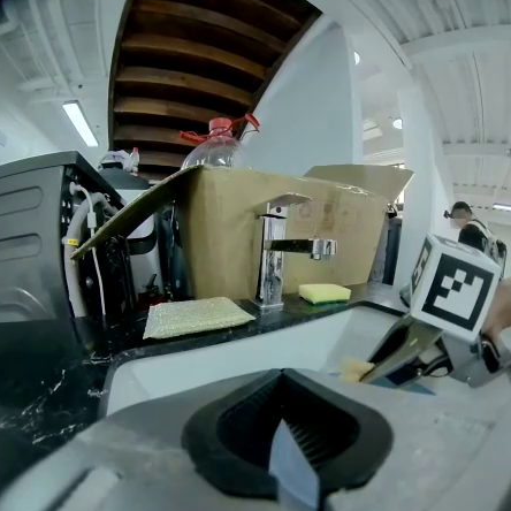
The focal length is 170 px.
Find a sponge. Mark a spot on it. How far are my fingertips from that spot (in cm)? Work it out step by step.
Where the fingertips would meet: at (287, 359), depth: about 11.0 cm
Sponge: at (313, 294), depth: about 32.1 cm
Ahead = object depth - fingertip depth = 32.1 - 11.0 = 21.1 cm
Right of the fingertips: about 6.3 cm
Down from the fingertips: about -2.6 cm
Straight-line distance = sqrt(ahead^2 + right^2 + down^2) = sqrt(21.1^2 + 6.3^2 + (-2.6)^2) = 22.2 cm
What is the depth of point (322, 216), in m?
0.358
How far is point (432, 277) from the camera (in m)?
0.114
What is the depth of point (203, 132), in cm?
133.5
